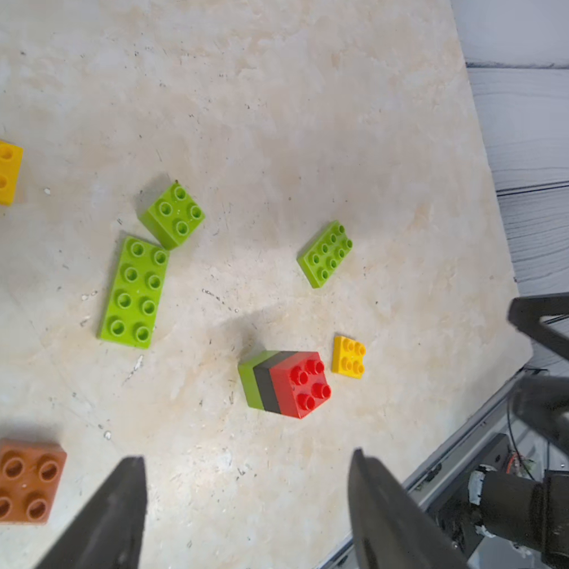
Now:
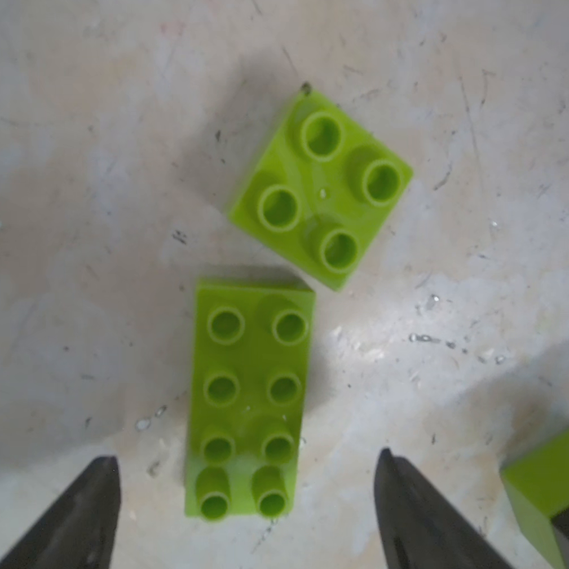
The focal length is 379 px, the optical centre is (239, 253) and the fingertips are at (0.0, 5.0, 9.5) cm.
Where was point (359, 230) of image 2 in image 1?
[188, 224]
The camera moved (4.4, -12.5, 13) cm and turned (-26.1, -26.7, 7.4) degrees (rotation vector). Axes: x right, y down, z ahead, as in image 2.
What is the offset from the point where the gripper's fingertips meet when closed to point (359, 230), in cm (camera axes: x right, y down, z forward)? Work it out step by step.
Match in image 1: (188, 224)
Lens distortion: small
Corrected for the turn = (188, 224) rotated by (26.1, 26.7, -7.4) degrees = (362, 16)
Shift in y = 16 - 230 = -214 px
Pixels from centre = 16 - 253 = -237 px
Depth = (focal length * move down - pixels from centre * move ahead) / shift = (379 * (-12.5) - (-237) * 13) / (-214) = (-4737.5 - (-3081)) / (-214) = -1656.5 / (-214) = 7.7 cm
Right of the camera = (x - centre x) * depth / focal length = (359 - 239) * 7.7 / 379 = 2.4 cm
Down from the camera = (y - centre y) * depth / focal length = (230 - 253) * 7.7 / 379 = -0.5 cm
From the fingertips = (right, down, depth) - fingertips = (2.4, -0.5, 7.7) - (0.0, 5.0, 9.5) = (2.4, -5.5, -1.8) cm
If I closed now, would that point be between the fingertips? no
